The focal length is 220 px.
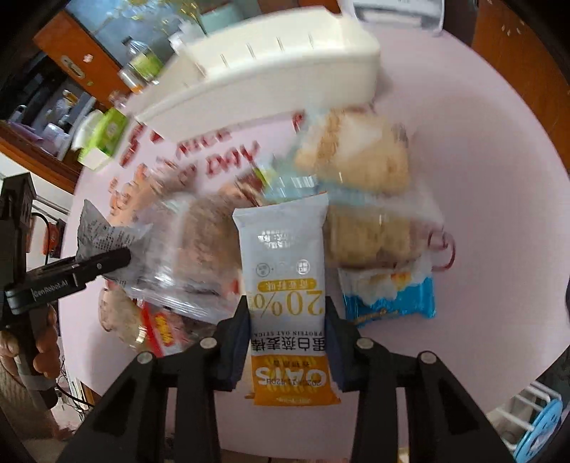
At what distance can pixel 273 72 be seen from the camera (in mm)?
169

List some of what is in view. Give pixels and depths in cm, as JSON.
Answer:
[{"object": "blue packet", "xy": [388, 295], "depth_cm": 14.5}]

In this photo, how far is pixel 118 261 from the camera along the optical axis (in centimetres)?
15.4

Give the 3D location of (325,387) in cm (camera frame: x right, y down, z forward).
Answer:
(2.1, 7.4, 9.4)

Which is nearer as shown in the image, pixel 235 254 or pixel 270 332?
pixel 270 332

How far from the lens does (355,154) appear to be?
0.149 meters

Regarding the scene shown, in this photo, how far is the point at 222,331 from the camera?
3.35 inches

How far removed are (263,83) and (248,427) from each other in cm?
35.7

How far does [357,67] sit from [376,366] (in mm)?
243

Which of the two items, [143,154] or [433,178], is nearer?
[433,178]

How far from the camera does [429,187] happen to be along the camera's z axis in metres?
0.177

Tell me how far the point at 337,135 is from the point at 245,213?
0.117 m

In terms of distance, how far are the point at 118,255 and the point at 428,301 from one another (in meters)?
0.266

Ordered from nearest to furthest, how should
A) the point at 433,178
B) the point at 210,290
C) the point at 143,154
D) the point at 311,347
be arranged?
1. the point at 311,347
2. the point at 210,290
3. the point at 433,178
4. the point at 143,154

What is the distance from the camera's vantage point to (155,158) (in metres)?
0.290

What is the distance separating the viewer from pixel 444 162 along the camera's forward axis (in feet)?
0.585

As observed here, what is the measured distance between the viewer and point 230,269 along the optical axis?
0.555 ft

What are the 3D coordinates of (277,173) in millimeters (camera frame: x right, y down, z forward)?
(-6, -58, 168)
